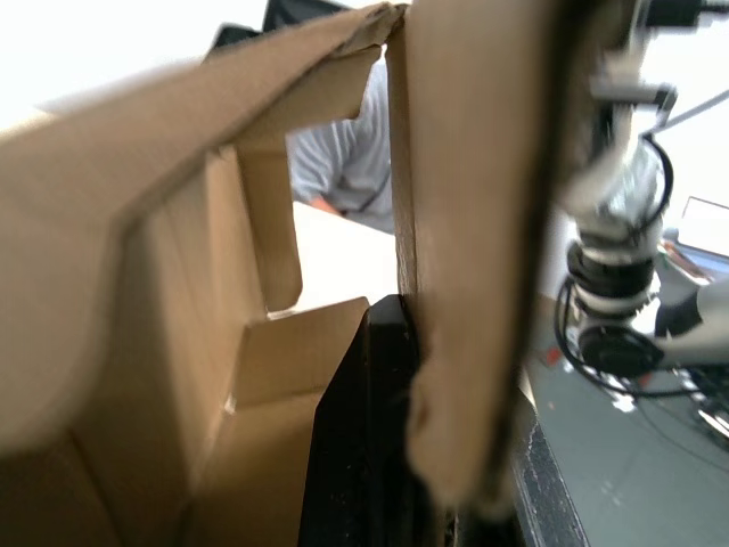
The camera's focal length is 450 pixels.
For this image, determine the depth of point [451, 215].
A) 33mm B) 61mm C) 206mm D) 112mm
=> B
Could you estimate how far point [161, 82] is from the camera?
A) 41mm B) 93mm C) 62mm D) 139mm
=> C
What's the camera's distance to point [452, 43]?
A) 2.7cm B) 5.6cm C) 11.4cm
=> B
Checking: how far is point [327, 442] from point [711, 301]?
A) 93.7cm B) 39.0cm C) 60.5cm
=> B
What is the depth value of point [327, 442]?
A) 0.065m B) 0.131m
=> A
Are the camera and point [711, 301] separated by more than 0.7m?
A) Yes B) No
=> B
